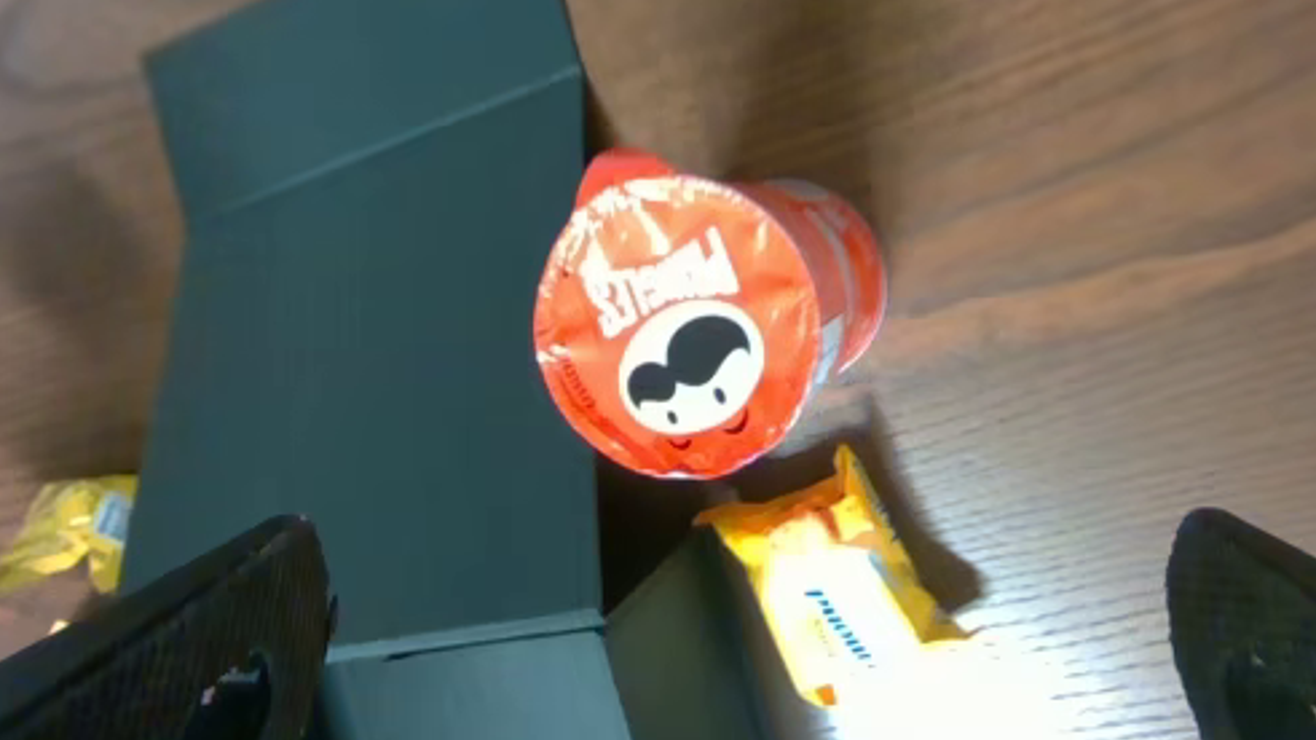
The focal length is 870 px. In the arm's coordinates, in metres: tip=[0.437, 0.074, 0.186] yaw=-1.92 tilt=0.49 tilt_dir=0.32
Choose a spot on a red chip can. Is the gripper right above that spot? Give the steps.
Red chip can: pixel (708, 304)
Where the gripper would land: (930, 343)
Offset right in the image: about -0.040 m
Offset up in the image: about 0.020 m
Image right, in the arm's axes = (cos(yaw), sin(yaw)) = (cos(-1.92), sin(-1.92)) = (-0.342, -0.940)
Image up, in the arm's axes = (-sin(yaw), cos(yaw)) = (0.940, -0.342)
Move = offset right * image right + offset up * image up = -0.040 * (-0.342, -0.940) + 0.020 * (0.940, -0.342) = (0.032, 0.031) m
New position = tip + move = (0.437, 0.074) + (0.032, 0.031) = (0.469, 0.105) m
Distance to move = sqrt(0.032^2 + 0.031^2) = 0.045 m
Lined up (within 0.02 m)? 0.045 >= 0.02, so no
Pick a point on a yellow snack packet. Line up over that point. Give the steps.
Yellow snack packet: pixel (853, 612)
Where the gripper would land: (930, 343)
Offset right in the image: about -0.019 m
Offset up in the image: about -0.080 m
Image right, in the arm's axes = (cos(yaw), sin(yaw)) = (cos(-1.92), sin(-1.92)) = (-0.342, -0.940)
Image up, in the arm's axes = (-sin(yaw), cos(yaw)) = (0.940, -0.342)
Move = offset right * image right + offset up * image up = -0.019 * (-0.342, -0.940) + (-0.080) * (0.940, -0.342) = (-0.069, 0.045) m
New position = tip + move = (0.437, 0.074) + (-0.069, 0.045) = (0.368, 0.119) m
Distance to move = sqrt((-0.069)^2 + 0.045^2) = 0.082 m
Lined up before the move (within 0.02 m)? 0.082 >= 0.02, so no
